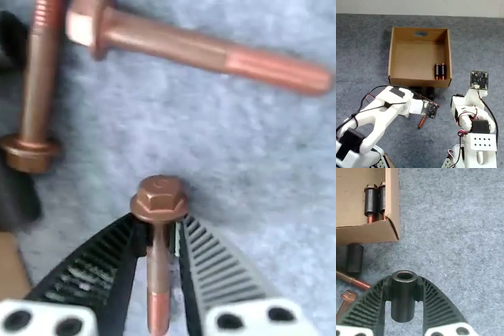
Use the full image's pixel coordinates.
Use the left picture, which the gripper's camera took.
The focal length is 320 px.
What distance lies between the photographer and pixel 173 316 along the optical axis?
14.0 centimetres

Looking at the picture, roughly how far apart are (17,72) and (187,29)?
0.206 feet

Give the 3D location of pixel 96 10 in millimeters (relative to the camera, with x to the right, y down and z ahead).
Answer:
(-19, -43, 86)

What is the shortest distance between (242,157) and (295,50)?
0.118 ft

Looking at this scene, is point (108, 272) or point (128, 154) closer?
point (108, 272)

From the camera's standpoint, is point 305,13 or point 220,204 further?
point 220,204

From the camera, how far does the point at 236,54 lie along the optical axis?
89mm

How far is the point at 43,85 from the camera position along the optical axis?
101 mm

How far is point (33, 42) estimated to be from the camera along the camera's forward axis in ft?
0.317

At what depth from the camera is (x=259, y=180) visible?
10.9 cm

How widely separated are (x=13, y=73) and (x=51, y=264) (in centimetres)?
8.3

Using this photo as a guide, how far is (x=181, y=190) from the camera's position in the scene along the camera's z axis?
111 mm

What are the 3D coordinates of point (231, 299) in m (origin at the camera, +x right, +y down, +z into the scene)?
(0.016, 0.034, 0.081)

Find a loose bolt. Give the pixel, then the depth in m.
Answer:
(199,50), 0.089 m

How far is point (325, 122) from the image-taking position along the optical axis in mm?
99

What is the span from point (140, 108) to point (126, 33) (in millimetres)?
26

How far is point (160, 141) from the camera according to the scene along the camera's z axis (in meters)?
0.111
